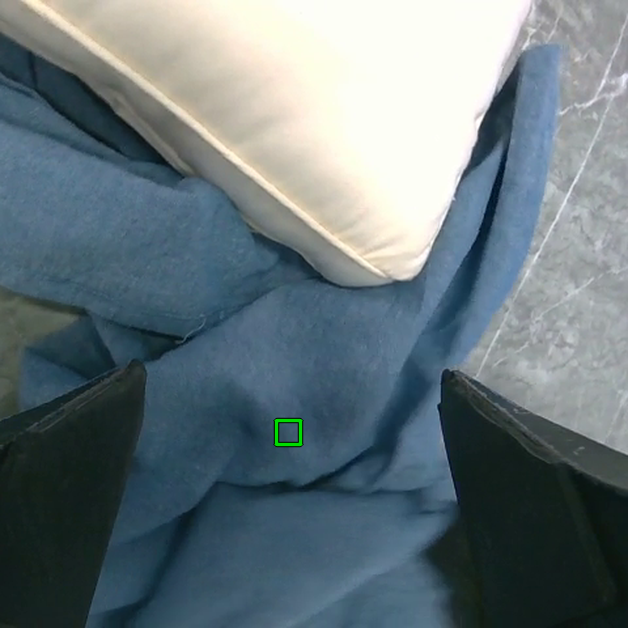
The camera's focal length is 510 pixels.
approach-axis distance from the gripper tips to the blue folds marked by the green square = 17 millimetres
